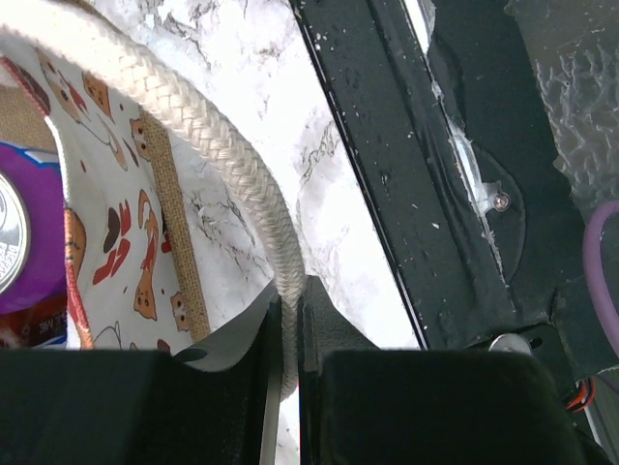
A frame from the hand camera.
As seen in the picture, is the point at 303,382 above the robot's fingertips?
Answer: no
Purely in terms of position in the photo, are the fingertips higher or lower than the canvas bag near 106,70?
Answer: lower
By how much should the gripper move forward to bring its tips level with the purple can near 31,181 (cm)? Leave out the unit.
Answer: 1.9
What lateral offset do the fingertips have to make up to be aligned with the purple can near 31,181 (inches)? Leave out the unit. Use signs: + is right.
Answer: -3.6
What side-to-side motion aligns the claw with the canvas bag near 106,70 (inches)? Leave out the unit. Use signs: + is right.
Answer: -1.2
